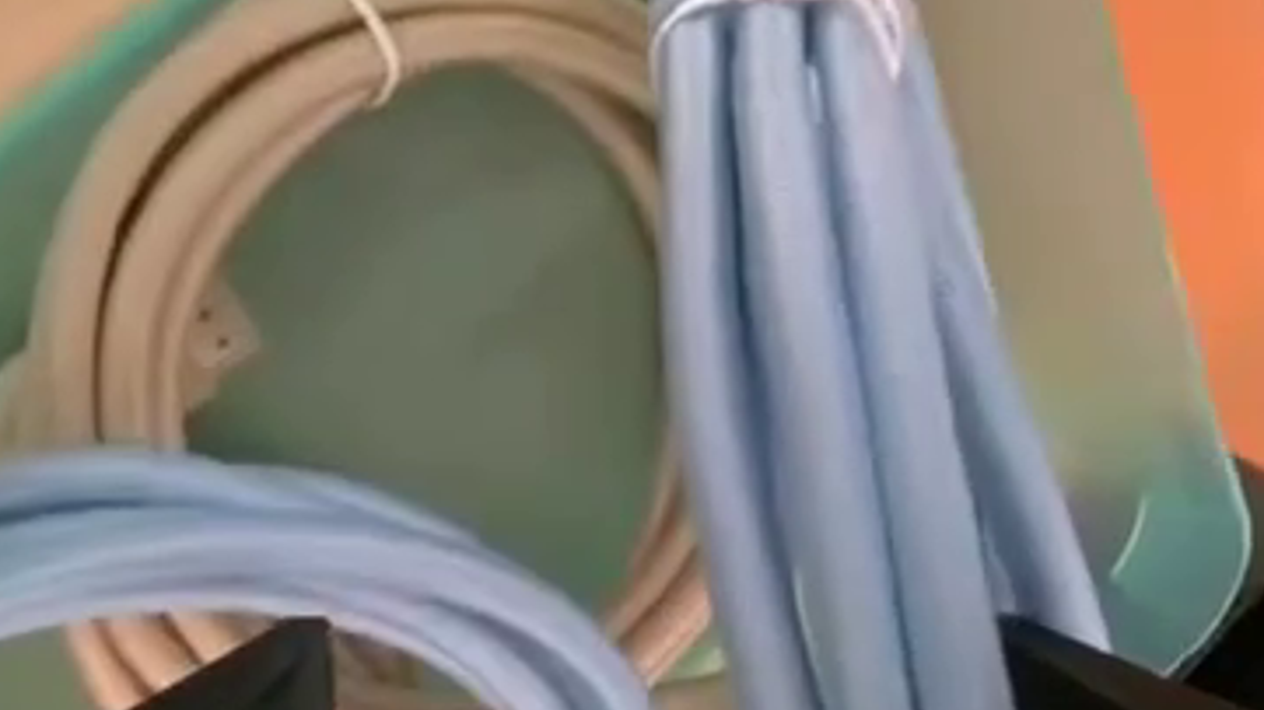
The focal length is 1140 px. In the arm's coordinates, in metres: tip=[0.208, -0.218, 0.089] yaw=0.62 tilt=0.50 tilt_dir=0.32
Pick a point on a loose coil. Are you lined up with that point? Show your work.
Loose coil: at (292, 547)
Spot straight below the gripper: (649, 653)
Gap right in the picture ≈ -0.025 m
Gap up in the picture ≈ 0.001 m
Picture right, in the arm's axes = (cos(yaw), sin(yaw)) = (cos(0.62), sin(0.62)) = (0.814, 0.581)
Picture up, in the arm's axes = (-sin(yaw), cos(yaw)) = (-0.581, 0.814)
Move = gap right × picture right + gap up × picture up = -0.025 × (0.814, 0.581) + 0.001 × (-0.581, 0.814) = (-0.021, -0.014) m
Goal = tip + move = (0.208, -0.218) + (-0.021, -0.014) = (0.187, -0.232) m
Distance to move = √((-0.021)² + (-0.014)²) = 0.025 m
Lined up (within 0.02 m)? 0.025 ≥ 0.02, so no
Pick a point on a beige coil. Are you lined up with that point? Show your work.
Beige coil: at (222, 131)
Spot straight below the gripper: (649, 653)
Gap right in the picture ≈ -0.020 m
Gap up in the picture ≈ 0.040 m
Picture right, in the arm's axes = (cos(yaw), sin(yaw)) = (cos(0.62), sin(0.62)) = (0.814, 0.581)
Picture up, in the arm's axes = (-sin(yaw), cos(yaw)) = (-0.581, 0.814)
Move = gap right × picture right + gap up × picture up = -0.020 × (0.814, 0.581) + 0.040 × (-0.581, 0.814) = (-0.040, 0.021) m
Goal = tip + move = (0.208, -0.218) + (-0.040, 0.021) = (0.168, -0.197) m
Distance to move = √((-0.040)² + 0.021²) = 0.045 m
Lined up (within 0.02 m)? 0.045 ≥ 0.02, so no
